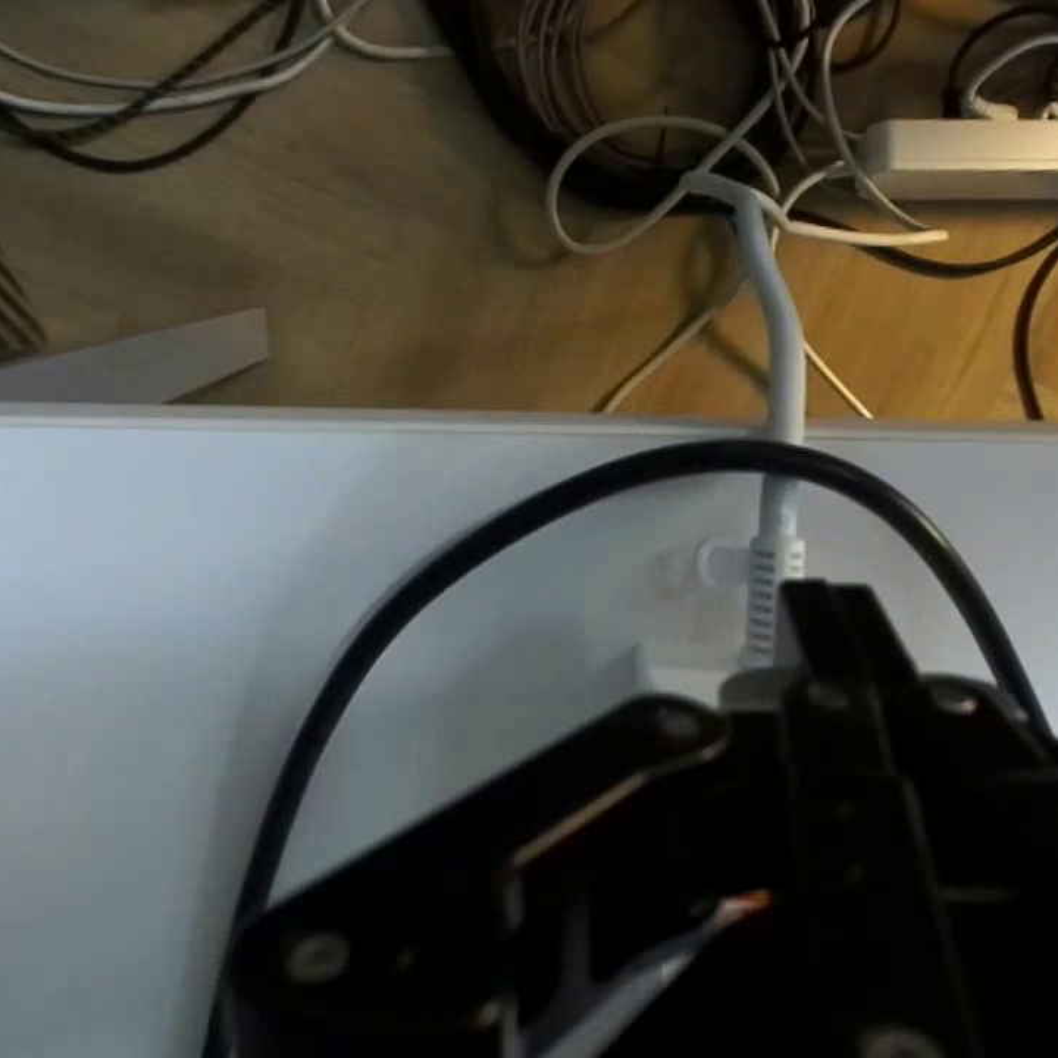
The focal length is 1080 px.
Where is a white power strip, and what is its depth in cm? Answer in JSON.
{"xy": [929, 159], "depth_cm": 87.7}
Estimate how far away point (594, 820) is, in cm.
10.3
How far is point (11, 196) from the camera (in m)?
0.91
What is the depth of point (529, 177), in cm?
92.9
